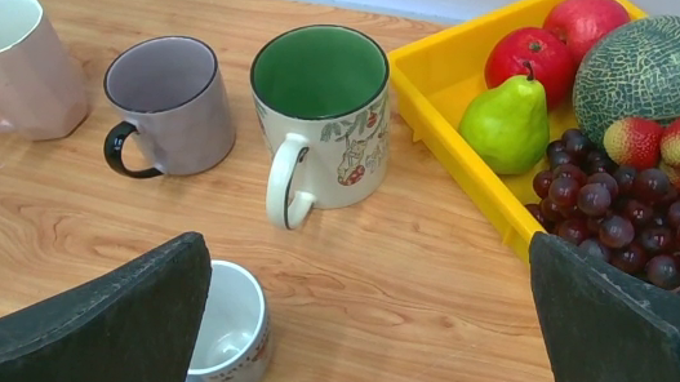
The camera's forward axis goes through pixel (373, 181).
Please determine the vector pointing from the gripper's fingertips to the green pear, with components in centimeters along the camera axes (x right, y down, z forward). (10.8, -6.5, 27.8)
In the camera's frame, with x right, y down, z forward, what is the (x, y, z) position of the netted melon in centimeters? (20.3, -7.8, 39.2)
